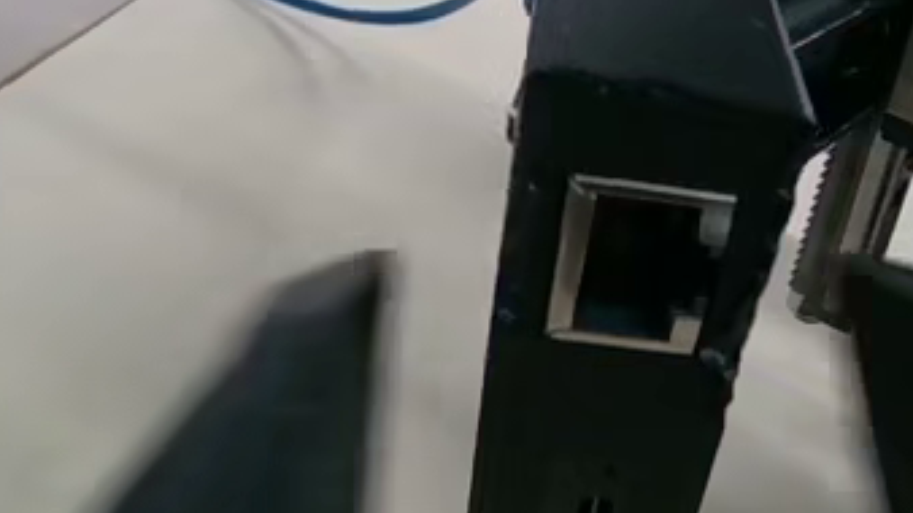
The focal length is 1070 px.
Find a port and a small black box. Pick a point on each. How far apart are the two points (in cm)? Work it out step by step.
Port: at (644, 247), depth ≈ 8.8 cm
Small black box: at (668, 125), depth ≈ 8.3 cm
Gap in the image plane ≈ 1.0 cm
Depth gap = 8.8 - 8.3 = 0.5 cm
Total distance = √(gap in the image plane² + depth gap²) = √(1.0² + 0.5²) = 1.1 cm
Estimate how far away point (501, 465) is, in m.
0.097
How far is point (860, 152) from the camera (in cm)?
17.0
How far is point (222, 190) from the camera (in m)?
0.315
